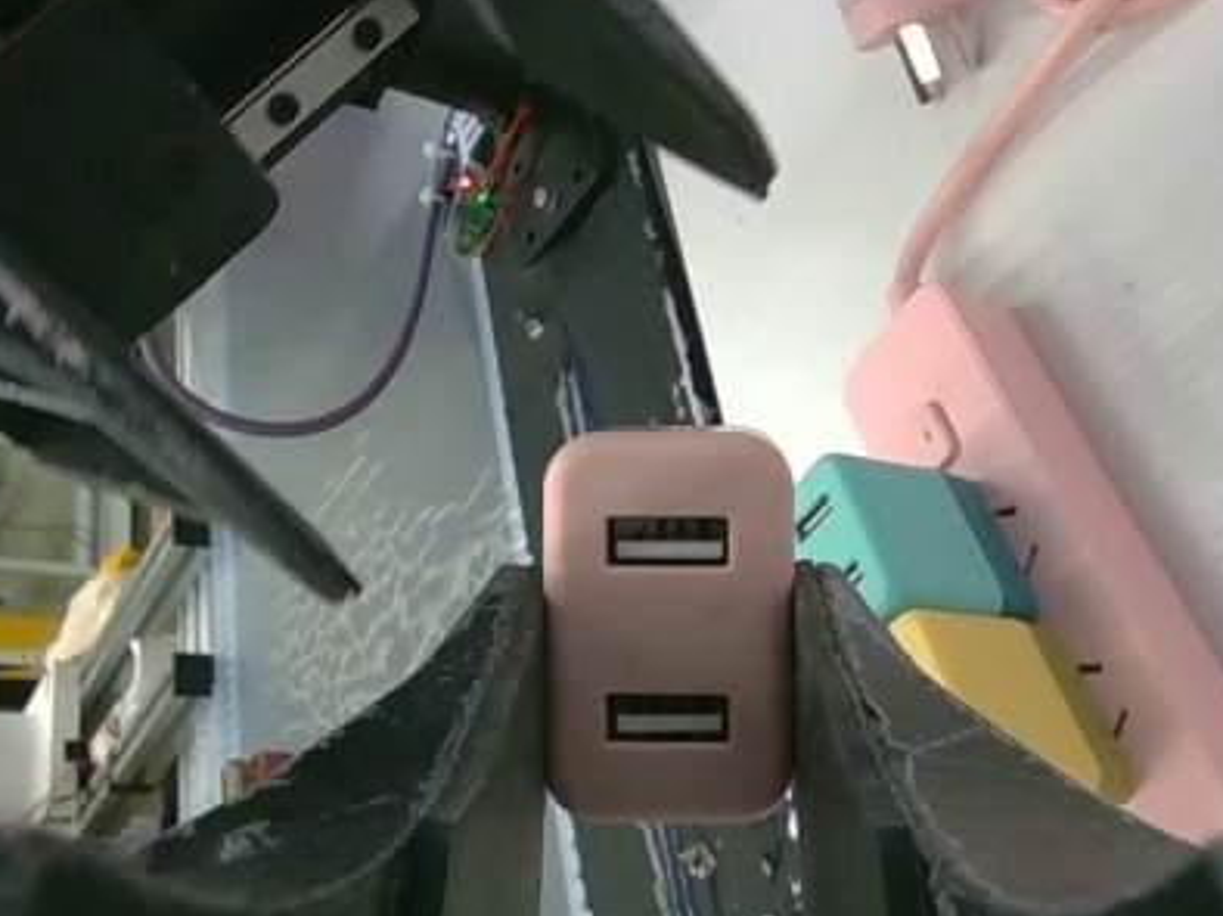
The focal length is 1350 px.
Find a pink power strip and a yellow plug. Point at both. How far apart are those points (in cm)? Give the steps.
Pink power strip: pixel (951, 392), depth ≈ 32.5 cm
Yellow plug: pixel (997, 662), depth ≈ 26.3 cm
Offset across the image ≈ 5.5 cm
Depth offset = 32.5 − 26.3 = 6.2 cm
Total distance = √(offset across the image² + depth offset²) = √(5.5² + 6.2²) = 8.3 cm
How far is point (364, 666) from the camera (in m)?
0.66
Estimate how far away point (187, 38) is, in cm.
22.0
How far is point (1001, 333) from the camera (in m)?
0.33
